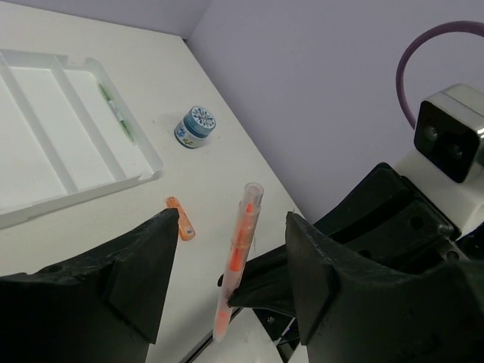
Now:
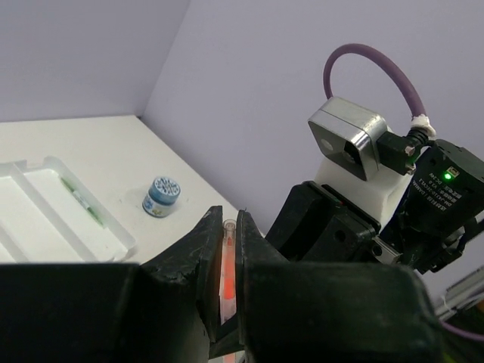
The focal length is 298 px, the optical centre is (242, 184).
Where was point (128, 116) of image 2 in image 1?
[174, 36]
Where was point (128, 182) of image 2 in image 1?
[163, 105]
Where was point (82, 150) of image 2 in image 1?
[123, 61]
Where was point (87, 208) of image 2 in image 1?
[120, 120]
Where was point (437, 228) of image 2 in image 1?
moved
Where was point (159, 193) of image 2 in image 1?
[194, 122]
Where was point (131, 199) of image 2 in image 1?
[164, 122]
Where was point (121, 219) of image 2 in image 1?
[152, 140]
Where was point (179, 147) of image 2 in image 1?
[219, 81]
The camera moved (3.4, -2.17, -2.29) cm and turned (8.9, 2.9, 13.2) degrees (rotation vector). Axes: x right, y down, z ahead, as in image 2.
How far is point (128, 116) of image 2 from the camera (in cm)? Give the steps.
Match in image 1: (174, 36)
Lens distortion: small
Without the rotation = (174, 36) rotated by (-8.9, -2.9, -13.2) degrees = (137, 108)
Shift in x = 137 - 128 = 9 px, too small to triangulate
Depth: about 93.4 cm
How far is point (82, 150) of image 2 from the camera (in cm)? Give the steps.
Match in image 1: (123, 61)
Lens distortion: small
Without the rotation = (123, 61) rotated by (-8.9, -2.9, -13.2) degrees = (91, 141)
Shift in x = 91 - 82 = 9 px, too small to triangulate
Depth: about 70.2 cm
